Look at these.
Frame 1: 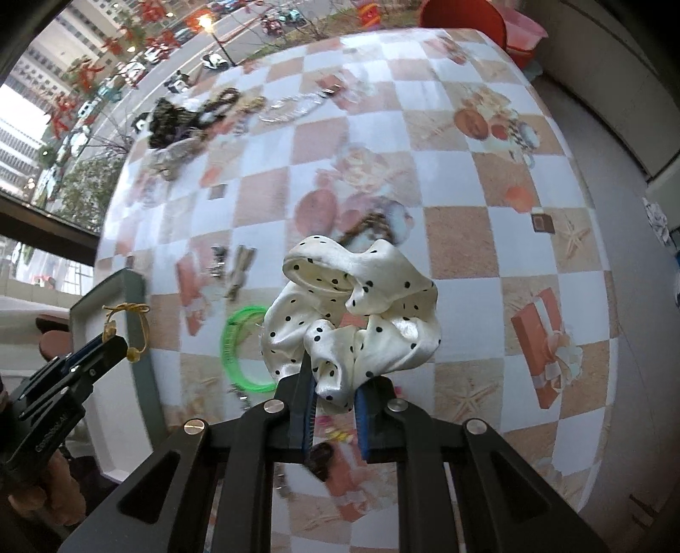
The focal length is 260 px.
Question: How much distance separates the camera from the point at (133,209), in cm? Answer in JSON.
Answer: {"estimate_cm": 32.0}

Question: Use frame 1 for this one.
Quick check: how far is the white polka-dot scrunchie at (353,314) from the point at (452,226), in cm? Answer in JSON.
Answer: {"estimate_cm": 15.6}

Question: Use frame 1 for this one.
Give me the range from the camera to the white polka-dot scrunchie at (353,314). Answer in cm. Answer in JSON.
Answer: {"estimate_cm": 10.2}

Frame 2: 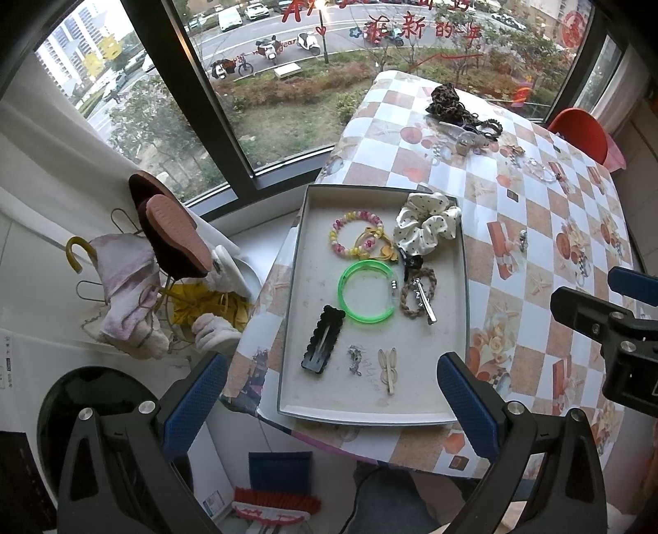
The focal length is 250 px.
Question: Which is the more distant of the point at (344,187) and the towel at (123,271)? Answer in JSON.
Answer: {"estimate": "towel at (123,271)"}

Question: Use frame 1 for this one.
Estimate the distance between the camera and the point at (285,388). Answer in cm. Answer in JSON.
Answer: {"estimate_cm": 8.8}

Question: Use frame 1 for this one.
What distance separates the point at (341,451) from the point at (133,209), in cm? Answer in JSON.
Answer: {"estimate_cm": 44.8}

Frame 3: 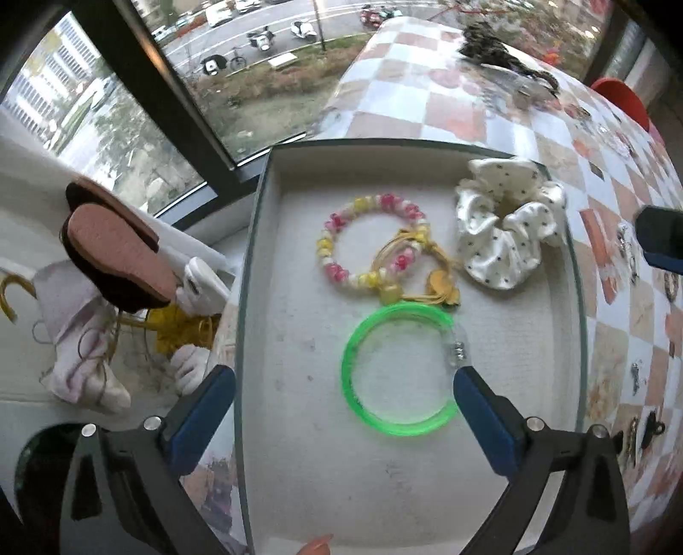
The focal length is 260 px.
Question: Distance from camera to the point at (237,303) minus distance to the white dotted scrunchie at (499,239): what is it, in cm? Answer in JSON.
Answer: {"estimate_cm": 3.7}

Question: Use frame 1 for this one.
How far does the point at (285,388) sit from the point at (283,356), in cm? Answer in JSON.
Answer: {"estimate_cm": 4.0}

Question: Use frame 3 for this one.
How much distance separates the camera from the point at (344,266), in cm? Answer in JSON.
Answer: {"estimate_cm": 16.8}

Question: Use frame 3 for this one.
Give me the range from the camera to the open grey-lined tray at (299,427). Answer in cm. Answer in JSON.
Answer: {"estimate_cm": 14.8}

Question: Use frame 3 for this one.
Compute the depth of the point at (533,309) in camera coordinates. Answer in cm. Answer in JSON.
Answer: {"estimate_cm": 15.1}

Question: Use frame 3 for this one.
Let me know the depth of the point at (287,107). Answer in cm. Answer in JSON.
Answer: {"estimate_cm": 126.7}

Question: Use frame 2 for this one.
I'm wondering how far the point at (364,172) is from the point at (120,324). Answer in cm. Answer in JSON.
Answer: {"estimate_cm": 51.6}

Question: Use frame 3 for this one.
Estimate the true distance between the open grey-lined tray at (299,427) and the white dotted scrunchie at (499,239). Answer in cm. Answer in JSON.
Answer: {"estimate_cm": 17.4}

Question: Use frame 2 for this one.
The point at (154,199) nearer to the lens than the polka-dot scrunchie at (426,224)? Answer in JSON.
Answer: {"estimate": false}

